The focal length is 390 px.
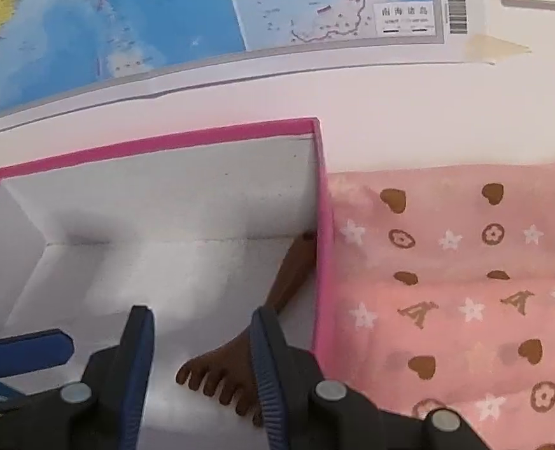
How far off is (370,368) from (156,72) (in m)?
0.248

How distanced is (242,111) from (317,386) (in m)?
0.229

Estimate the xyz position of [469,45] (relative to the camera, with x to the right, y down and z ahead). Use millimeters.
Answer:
(131, -114, 216)

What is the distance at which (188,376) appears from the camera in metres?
0.240

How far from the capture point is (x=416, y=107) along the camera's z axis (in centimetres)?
25.1

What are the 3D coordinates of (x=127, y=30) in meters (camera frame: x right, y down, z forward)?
(-0.099, -0.137, 0.235)

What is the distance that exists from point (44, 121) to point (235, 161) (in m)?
0.187

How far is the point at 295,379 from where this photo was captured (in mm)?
86

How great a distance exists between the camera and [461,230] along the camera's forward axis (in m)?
0.277

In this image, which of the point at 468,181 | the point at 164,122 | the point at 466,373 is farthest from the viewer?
the point at 164,122

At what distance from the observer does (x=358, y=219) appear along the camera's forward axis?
28.7cm

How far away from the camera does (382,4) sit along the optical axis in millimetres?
211

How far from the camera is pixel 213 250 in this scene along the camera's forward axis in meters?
0.309

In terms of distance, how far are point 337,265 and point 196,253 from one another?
4.38 inches

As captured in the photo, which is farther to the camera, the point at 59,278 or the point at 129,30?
the point at 59,278

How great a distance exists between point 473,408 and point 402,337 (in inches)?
2.77

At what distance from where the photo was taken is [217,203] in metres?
0.289

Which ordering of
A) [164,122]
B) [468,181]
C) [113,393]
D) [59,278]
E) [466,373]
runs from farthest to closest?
[59,278] → [164,122] → [468,181] → [466,373] → [113,393]

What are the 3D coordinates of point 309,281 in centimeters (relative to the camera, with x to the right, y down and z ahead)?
(2.3, 3.9, 27.4)

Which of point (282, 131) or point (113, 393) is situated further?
point (282, 131)

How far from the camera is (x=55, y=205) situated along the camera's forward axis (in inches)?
12.21

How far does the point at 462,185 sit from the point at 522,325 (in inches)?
4.21
